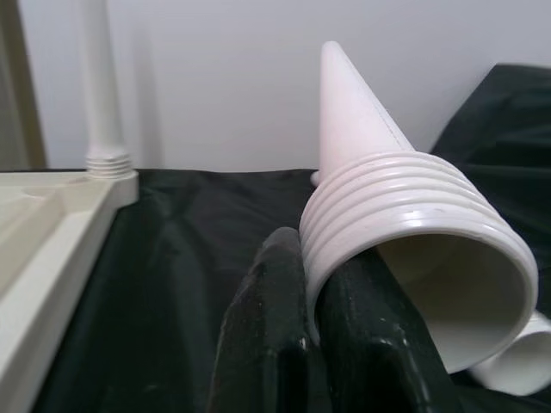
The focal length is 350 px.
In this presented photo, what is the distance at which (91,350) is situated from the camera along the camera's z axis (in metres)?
0.215

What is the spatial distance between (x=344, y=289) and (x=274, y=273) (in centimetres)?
1.3

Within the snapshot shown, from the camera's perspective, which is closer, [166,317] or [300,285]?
[300,285]

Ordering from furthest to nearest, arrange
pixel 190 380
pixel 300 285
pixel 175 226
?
pixel 175 226, pixel 190 380, pixel 300 285

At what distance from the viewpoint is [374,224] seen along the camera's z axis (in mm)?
64

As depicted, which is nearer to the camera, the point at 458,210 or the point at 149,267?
the point at 458,210

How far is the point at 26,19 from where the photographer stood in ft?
1.623

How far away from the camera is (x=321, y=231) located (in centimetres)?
7.2

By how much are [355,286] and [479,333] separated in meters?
0.038

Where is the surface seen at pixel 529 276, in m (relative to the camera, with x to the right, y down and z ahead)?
(0.048, 0.014, 0.065)

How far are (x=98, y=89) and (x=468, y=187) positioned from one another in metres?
0.437

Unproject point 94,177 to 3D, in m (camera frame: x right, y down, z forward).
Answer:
(-0.220, -0.031, 0.420)

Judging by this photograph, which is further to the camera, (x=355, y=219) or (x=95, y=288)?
(x=95, y=288)

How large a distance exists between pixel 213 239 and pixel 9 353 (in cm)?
20.8

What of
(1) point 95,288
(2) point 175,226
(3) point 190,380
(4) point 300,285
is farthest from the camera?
(2) point 175,226

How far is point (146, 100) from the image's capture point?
0.525 m

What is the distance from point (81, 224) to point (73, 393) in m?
0.217

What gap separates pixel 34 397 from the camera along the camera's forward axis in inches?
7.70

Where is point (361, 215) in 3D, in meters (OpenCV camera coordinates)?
(0.016, 0.002, 0.066)

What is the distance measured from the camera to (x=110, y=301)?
264 millimetres

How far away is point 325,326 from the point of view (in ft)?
0.211

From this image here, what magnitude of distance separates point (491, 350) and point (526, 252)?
24 millimetres

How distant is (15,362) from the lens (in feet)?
0.619
